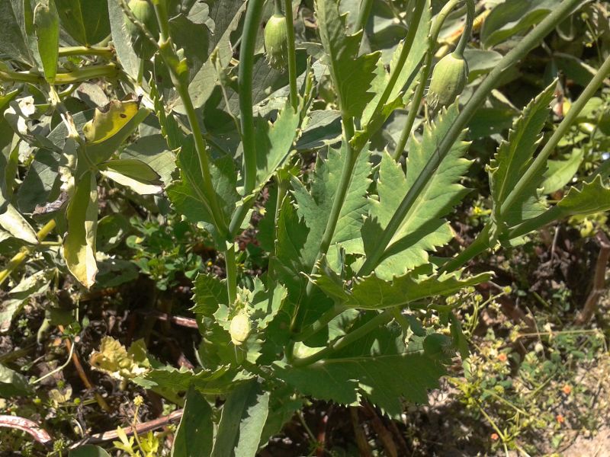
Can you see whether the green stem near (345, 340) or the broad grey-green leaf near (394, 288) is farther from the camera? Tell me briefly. The green stem is more distant.
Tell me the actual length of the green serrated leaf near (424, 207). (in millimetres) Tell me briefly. About 158mm, I think.
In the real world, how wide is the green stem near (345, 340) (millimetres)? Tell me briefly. It's about 8mm across.
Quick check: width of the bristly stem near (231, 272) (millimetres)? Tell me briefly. roughly 9mm
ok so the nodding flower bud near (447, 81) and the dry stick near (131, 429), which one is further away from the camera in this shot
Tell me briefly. That's the dry stick.
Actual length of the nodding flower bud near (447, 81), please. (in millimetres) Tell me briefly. Somewhere around 49mm.
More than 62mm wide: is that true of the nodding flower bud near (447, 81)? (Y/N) N.
